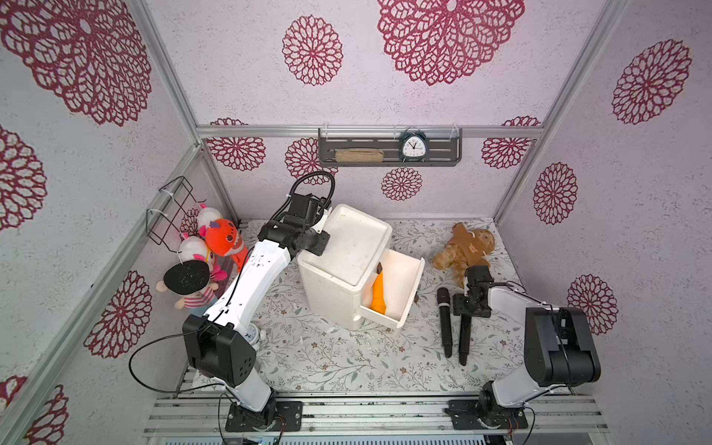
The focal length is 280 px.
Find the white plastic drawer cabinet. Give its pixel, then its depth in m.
(333, 283), 0.737 m
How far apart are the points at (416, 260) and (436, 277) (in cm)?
18.5
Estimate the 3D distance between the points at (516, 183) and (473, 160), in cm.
20.9
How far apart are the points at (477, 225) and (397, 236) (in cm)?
36.6
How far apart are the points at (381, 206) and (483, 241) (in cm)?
44.6
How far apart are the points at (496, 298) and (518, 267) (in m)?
0.59
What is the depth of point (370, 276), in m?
0.76
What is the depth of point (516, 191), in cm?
113.3
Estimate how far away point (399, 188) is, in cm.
117.0
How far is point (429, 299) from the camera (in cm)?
99.4
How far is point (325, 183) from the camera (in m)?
1.14
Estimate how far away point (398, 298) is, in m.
0.89
